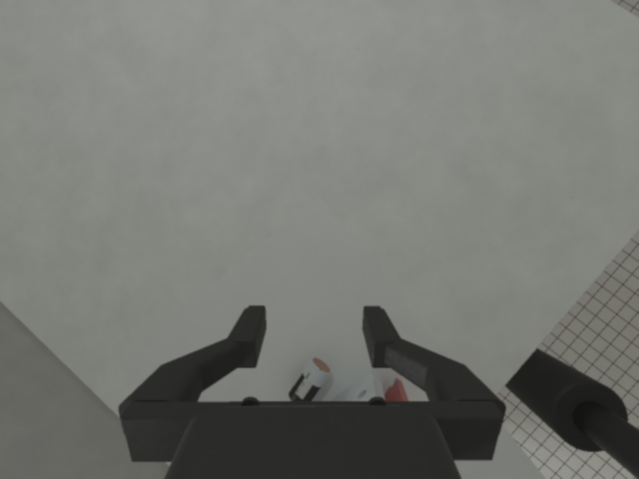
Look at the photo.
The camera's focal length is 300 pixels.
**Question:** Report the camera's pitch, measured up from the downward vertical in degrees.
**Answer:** 7 degrees

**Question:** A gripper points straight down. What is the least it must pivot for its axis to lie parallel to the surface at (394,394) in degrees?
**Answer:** 0 degrees

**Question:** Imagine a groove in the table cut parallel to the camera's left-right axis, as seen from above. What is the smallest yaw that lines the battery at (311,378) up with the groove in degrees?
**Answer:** 56 degrees

